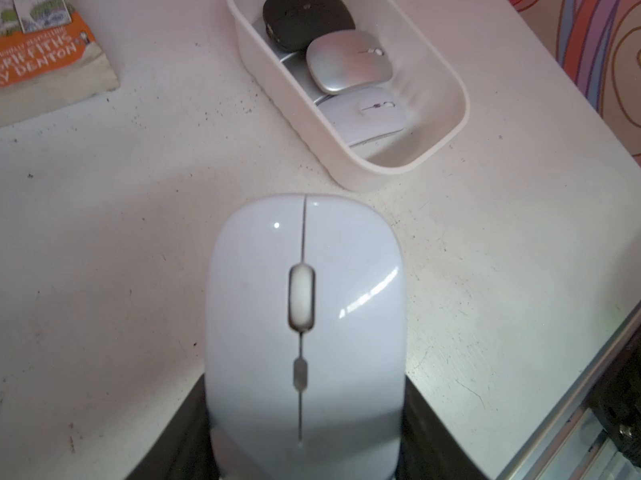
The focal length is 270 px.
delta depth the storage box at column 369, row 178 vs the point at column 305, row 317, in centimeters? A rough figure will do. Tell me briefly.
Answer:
Roughly 17 cm.
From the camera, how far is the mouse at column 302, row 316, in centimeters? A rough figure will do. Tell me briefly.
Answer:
7 cm.
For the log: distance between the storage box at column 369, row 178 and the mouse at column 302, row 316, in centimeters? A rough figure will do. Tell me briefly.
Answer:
About 19 cm apart.
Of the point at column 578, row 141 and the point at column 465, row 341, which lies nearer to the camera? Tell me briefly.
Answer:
Should be the point at column 465, row 341.
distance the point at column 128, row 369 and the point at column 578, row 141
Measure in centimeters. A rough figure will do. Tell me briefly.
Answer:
Looks like 61 cm.
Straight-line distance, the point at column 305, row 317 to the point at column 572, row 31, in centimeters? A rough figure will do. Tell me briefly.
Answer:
Roughly 69 cm in a straight line.
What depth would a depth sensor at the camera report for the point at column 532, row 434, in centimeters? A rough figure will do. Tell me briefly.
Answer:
26 cm from the camera.
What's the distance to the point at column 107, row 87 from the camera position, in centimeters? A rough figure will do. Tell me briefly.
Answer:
Depth: 25 cm.
